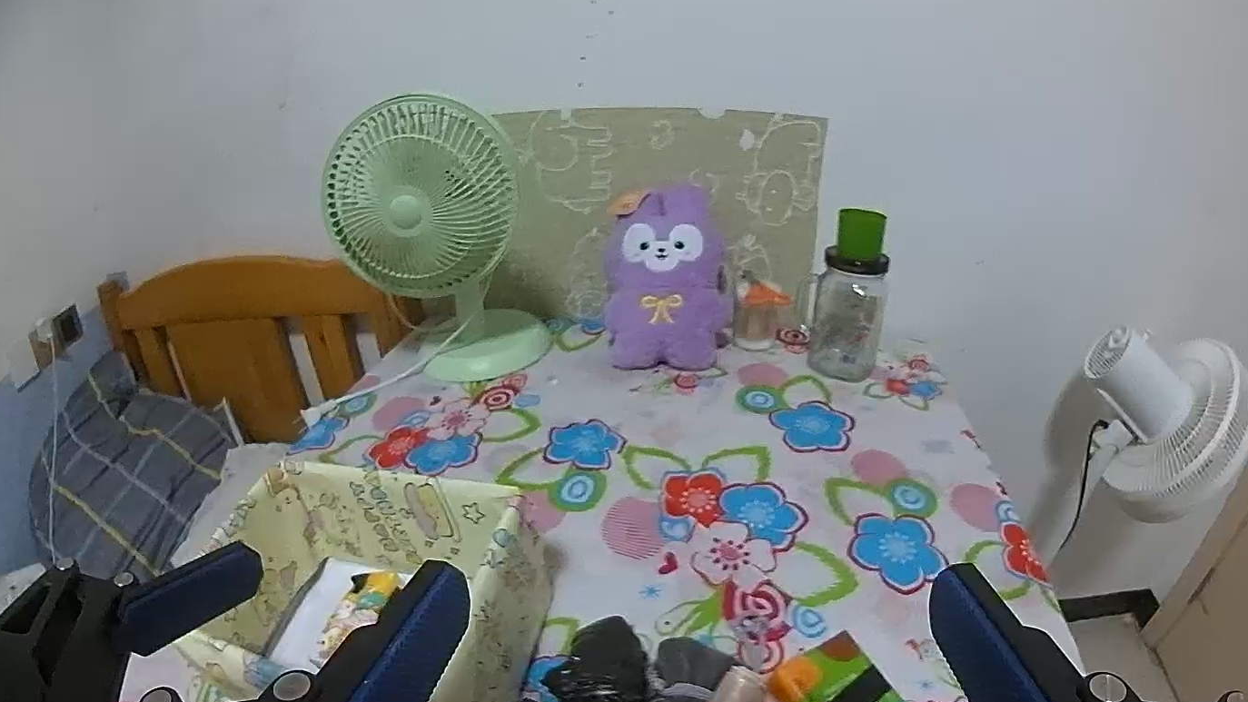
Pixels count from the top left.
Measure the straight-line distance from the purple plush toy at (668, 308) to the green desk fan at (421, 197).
Around 290 mm, point to point.
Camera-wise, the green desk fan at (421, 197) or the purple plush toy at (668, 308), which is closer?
the green desk fan
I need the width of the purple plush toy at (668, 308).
roughly 132 mm
